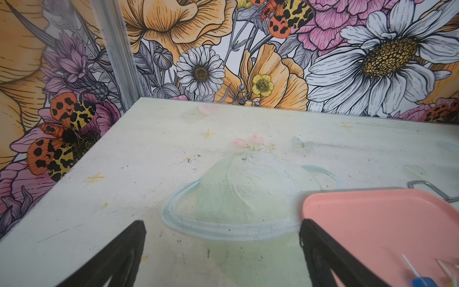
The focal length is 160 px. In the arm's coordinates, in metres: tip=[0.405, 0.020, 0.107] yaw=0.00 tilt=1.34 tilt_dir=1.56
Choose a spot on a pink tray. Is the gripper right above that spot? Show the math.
Pink tray: at (385, 224)
Spot straight below the gripper: (218, 277)
Error right in the image ≈ 0.217 m
Error up in the image ≈ 0.052 m
Image right, in the arm's axes = (cos(yaw), sin(yaw)) = (cos(0.00), sin(0.00)) = (1.000, 0.000)
Image up, in the arm's axes = (-sin(yaw), cos(yaw)) = (0.000, 1.000)
Move = error right × image right + error up × image up = 0.217 × (1.000, 0.000) + 0.052 × (0.000, 1.000) = (0.217, 0.052) m
New position = tip + move = (0.405, 0.020) + (0.217, 0.052) = (0.622, 0.072) m
Length of the move = √(0.217² + 0.052²) = 0.223 m
Lined up (within 0.02 m)? 0.223 ≥ 0.02, so no
